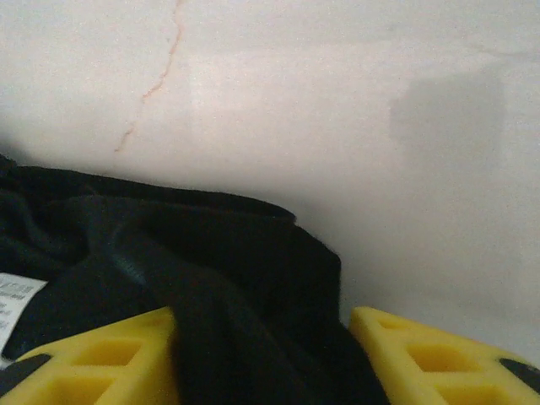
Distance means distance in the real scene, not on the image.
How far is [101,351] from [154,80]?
96mm

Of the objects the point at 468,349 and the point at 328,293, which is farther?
the point at 328,293

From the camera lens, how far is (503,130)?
0.272 ft

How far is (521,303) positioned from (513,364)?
1.39 inches

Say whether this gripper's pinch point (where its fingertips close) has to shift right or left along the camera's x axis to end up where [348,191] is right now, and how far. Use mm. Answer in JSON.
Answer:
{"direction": "right", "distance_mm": 24}

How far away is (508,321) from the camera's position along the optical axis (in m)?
0.091

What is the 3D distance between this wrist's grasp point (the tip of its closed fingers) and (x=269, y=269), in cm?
1.5

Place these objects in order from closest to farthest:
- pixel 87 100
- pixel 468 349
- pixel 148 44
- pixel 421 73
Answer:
1. pixel 468 349
2. pixel 421 73
3. pixel 148 44
4. pixel 87 100

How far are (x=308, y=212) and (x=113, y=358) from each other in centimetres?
6.8

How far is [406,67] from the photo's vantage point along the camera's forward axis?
0.293 feet

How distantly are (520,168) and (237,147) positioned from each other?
8.2cm

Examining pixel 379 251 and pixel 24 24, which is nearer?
pixel 379 251

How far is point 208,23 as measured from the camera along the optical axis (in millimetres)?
111

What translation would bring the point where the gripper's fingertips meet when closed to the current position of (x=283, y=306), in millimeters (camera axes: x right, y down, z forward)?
(3, -5, -2)

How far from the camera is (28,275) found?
120 millimetres

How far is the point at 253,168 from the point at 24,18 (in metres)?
0.132

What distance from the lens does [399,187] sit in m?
0.096

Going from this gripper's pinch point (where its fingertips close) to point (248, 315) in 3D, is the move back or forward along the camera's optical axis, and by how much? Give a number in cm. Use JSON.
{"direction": "back", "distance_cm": 2.7}

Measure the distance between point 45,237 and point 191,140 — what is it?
6.5 centimetres

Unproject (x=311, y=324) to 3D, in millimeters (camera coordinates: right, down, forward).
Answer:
(11, 32, 87)

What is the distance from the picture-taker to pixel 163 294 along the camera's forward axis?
7.3 cm

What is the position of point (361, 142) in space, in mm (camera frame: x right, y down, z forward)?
(28, -18, 98)

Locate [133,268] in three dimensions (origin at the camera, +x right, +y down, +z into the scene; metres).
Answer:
(-0.032, 0.016, 0.080)

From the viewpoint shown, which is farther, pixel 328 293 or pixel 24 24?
pixel 24 24

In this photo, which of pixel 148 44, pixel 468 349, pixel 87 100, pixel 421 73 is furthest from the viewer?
pixel 87 100

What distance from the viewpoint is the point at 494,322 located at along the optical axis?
9.3 centimetres

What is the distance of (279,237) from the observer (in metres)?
0.096
